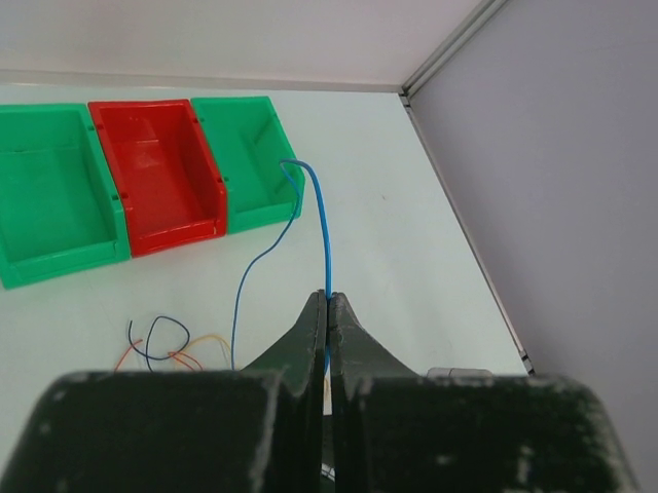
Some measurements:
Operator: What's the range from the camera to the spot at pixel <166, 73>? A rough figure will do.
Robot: 62 cm
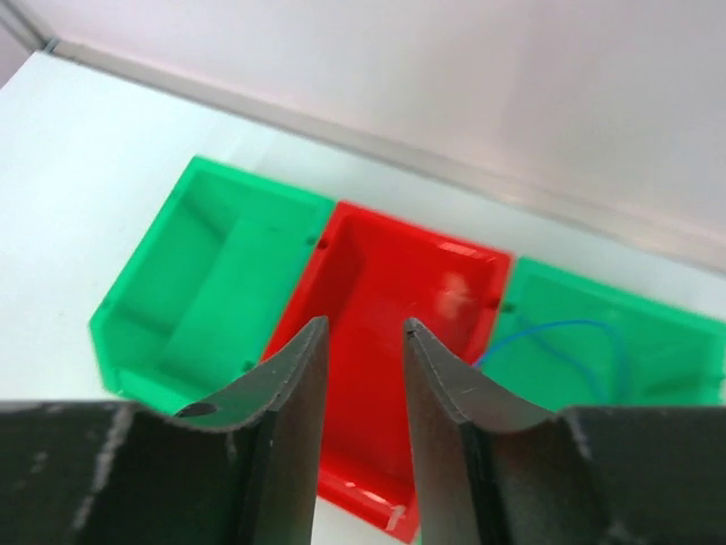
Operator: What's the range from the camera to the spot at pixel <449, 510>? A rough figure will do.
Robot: 7 cm
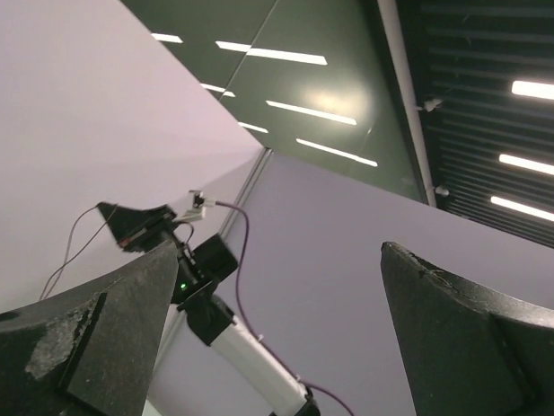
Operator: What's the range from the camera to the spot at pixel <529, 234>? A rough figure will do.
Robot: 346 cm
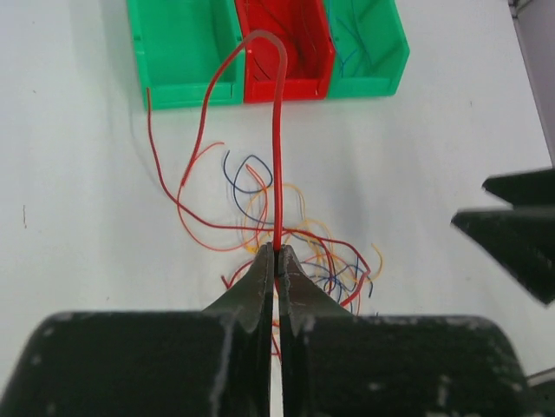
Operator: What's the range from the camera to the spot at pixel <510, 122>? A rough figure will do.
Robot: 64 cm
